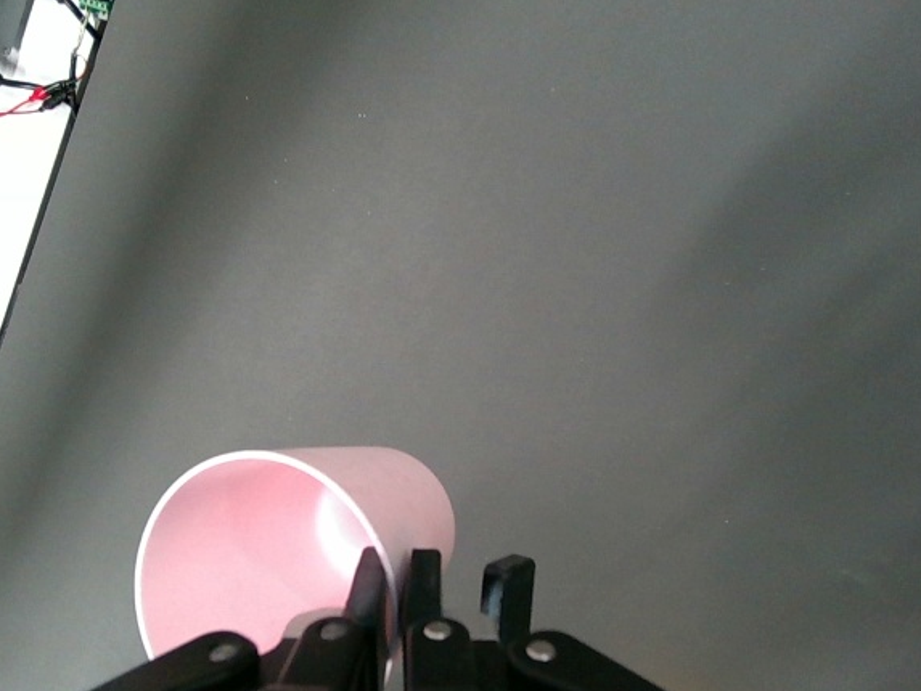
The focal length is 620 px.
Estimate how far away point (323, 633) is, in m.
0.118
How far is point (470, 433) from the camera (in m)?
0.603
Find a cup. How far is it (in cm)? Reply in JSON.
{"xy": [266, 550], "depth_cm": 21.1}
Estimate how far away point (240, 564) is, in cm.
20.2
